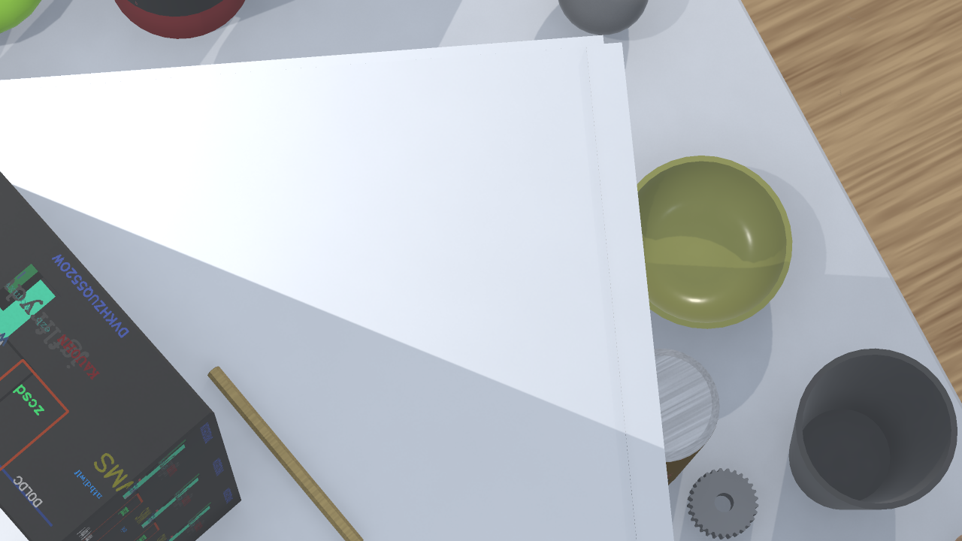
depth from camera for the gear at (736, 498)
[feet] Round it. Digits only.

5

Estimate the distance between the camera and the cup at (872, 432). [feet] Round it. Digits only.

5

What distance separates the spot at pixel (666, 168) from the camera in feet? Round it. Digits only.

5

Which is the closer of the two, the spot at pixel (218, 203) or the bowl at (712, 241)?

spot at pixel (218, 203)

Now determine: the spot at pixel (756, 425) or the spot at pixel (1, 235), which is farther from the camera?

spot at pixel (756, 425)

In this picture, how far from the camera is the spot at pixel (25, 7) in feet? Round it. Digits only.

5

